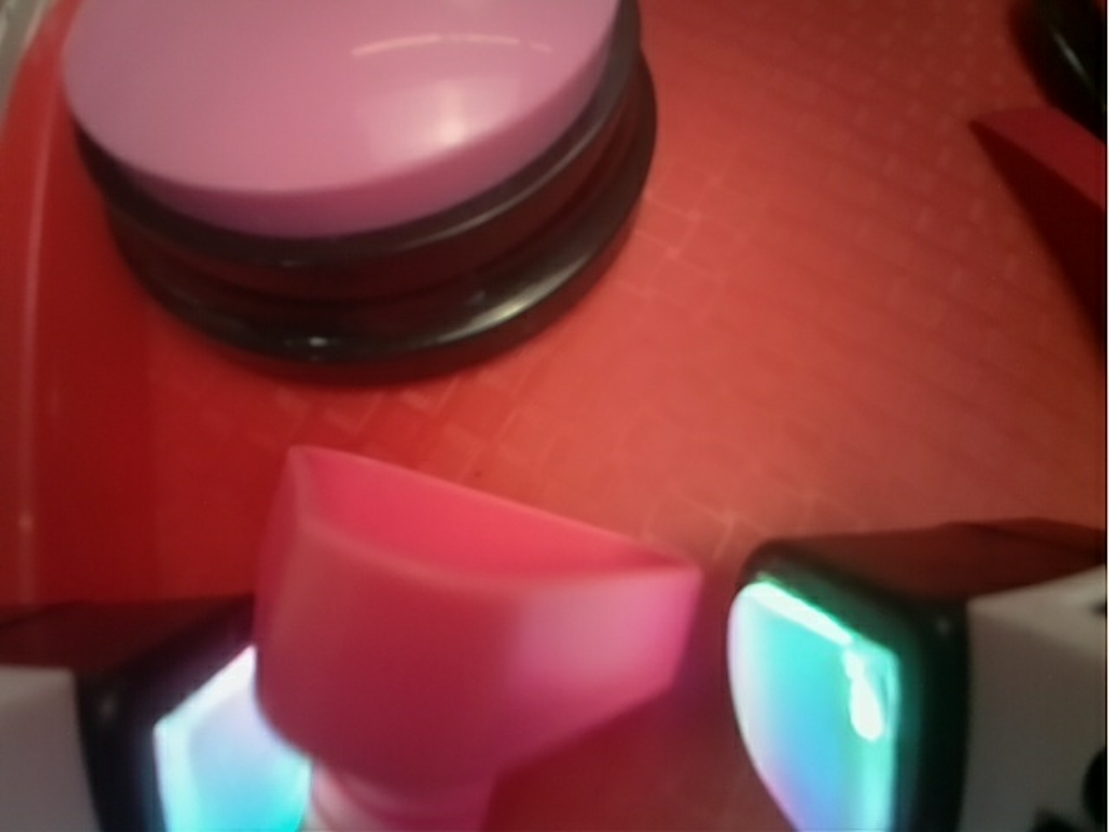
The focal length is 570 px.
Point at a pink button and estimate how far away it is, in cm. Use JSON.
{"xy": [267, 117], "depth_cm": 5.4}
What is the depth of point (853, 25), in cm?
10.3
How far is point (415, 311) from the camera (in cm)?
6.9
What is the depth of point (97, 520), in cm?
6.9
